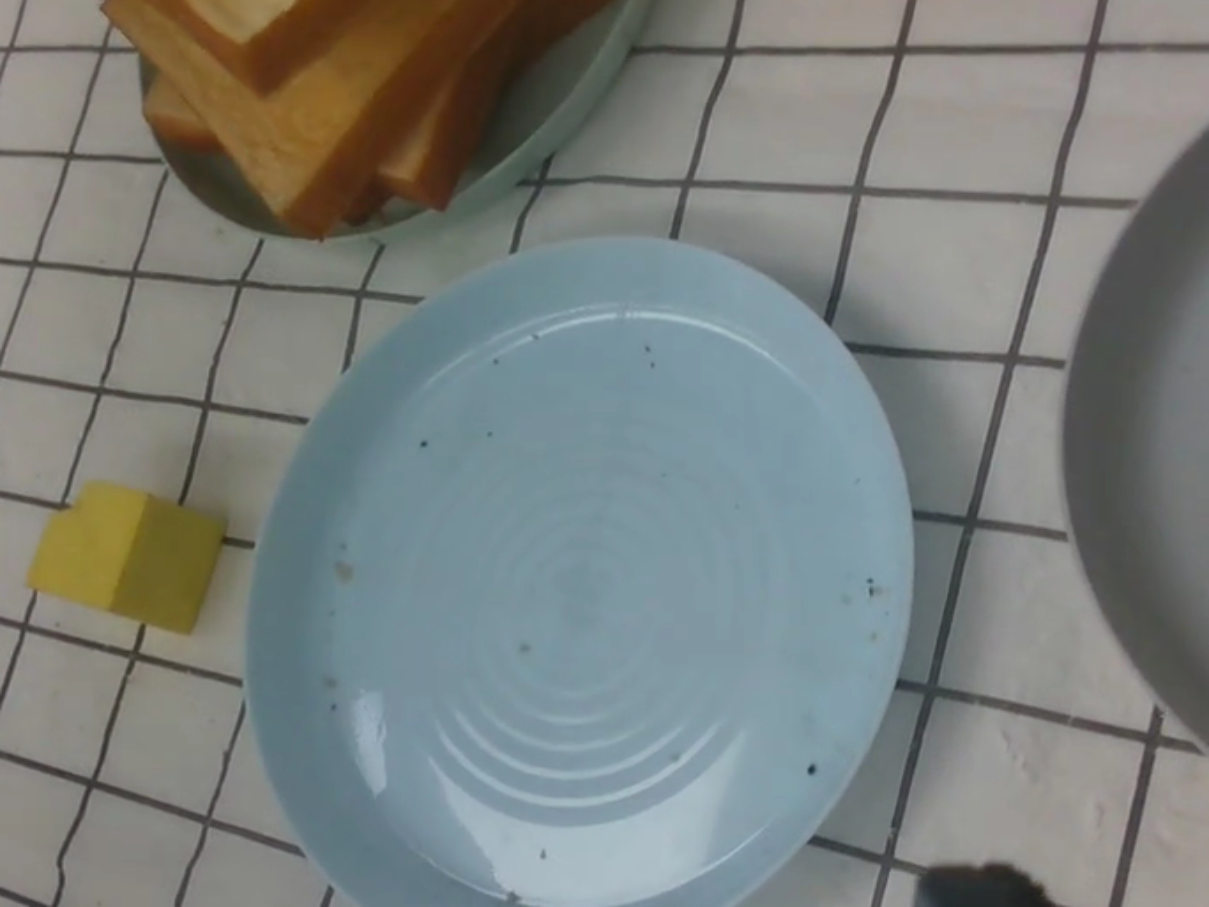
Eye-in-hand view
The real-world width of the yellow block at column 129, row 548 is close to 3.5cm.
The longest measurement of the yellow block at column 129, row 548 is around 4.9cm.
